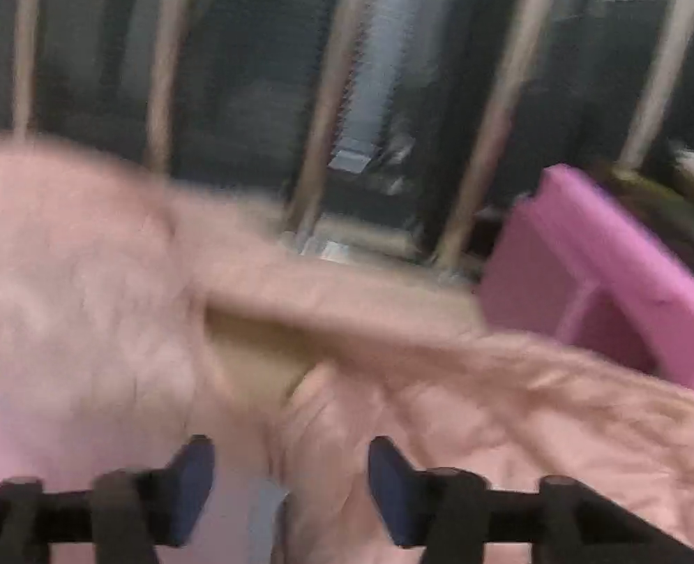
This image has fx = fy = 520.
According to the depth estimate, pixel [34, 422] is 8 inches from the camera.
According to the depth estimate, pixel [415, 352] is 9 inches from the camera.
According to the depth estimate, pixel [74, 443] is 8 inches from the camera.
